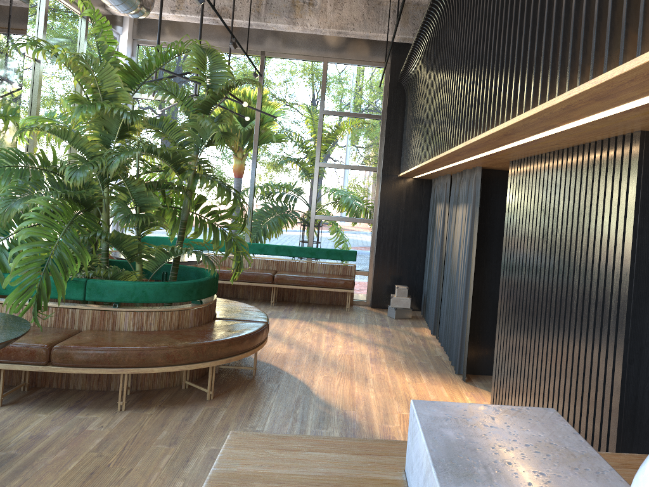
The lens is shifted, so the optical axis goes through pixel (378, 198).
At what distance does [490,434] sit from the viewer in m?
1.05

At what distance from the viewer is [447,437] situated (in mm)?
1019

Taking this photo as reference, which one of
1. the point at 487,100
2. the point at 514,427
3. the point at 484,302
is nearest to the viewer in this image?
the point at 514,427

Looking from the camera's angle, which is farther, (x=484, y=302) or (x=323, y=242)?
(x=323, y=242)

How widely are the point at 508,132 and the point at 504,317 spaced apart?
6.30 feet

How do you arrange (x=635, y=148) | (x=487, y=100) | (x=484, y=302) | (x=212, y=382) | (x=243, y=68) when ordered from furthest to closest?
1. (x=243, y=68)
2. (x=484, y=302)
3. (x=212, y=382)
4. (x=487, y=100)
5. (x=635, y=148)

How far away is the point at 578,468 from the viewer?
3.07ft

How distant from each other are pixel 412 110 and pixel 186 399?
15.3ft

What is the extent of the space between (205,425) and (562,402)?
2.36 metres

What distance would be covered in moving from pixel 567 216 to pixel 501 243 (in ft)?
7.55

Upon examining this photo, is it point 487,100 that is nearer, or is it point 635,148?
point 635,148

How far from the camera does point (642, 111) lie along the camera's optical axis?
6.82ft

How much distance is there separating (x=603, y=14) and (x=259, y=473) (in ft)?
5.47

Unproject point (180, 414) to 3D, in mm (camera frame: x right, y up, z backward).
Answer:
(-1403, -1533, -3996)

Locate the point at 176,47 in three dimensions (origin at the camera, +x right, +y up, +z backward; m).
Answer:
(-2.00, 1.50, -5.58)

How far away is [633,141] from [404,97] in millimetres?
6222

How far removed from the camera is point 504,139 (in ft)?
10.4

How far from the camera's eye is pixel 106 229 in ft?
16.5

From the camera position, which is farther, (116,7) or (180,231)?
(116,7)

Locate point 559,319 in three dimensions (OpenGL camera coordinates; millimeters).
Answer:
(1052, -704, -3263)

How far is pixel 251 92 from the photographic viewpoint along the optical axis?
8.71 m

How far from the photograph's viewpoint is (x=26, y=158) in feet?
15.6

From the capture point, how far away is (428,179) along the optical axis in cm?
862
